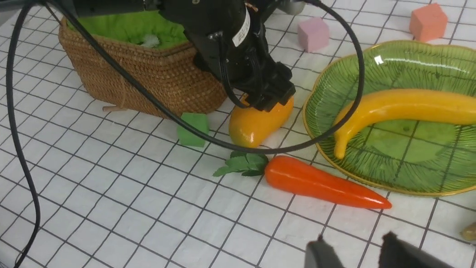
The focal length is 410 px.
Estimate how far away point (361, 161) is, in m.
0.52
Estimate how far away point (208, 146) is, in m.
0.59
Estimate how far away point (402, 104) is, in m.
0.51
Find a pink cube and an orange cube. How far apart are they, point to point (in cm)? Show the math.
Pink cube: at (313, 34), depth ~ 64.4 cm
Orange cube: at (428, 21), depth ~ 59.1 cm
Difference in the image plane ~ 14.9 cm
Depth difference = 64.4 - 59.1 = 5.3 cm
Distance = sqrt(difference in the image plane**2 + depth difference**2) = sqrt(14.9**2 + 5.3**2) = 15.8 cm
